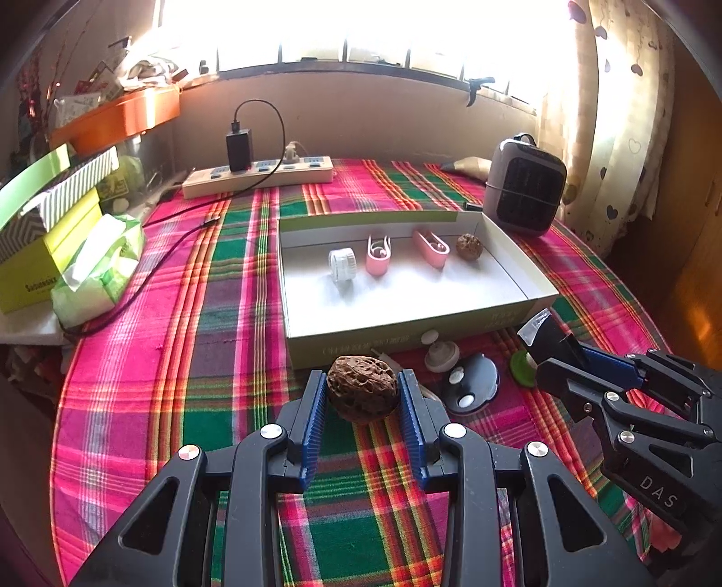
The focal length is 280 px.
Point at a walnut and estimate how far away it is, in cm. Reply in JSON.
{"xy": [362, 384], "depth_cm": 10.3}
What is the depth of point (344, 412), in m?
0.107
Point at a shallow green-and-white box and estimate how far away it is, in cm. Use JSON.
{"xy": [495, 292], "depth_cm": 25.6}
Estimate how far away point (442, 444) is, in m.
0.074
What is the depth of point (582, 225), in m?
0.710
